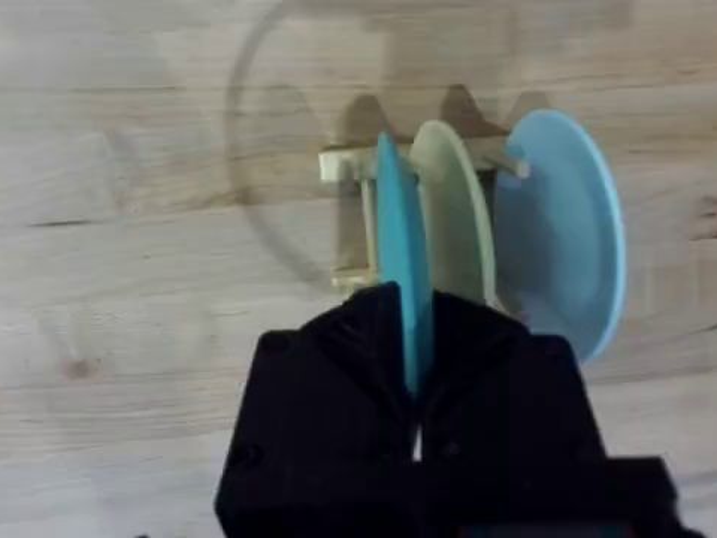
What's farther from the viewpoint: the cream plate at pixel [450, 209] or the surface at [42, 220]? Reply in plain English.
Of the two, the cream plate at pixel [450, 209] and the surface at [42, 220], the farther is the surface at [42, 220].

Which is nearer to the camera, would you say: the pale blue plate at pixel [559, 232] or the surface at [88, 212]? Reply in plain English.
Of the pale blue plate at pixel [559, 232] and the surface at [88, 212], the lower depth value goes to the pale blue plate at pixel [559, 232].

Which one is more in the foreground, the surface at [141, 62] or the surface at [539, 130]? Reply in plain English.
The nearer to the camera, of the surface at [141, 62] and the surface at [539, 130], is the surface at [539, 130].

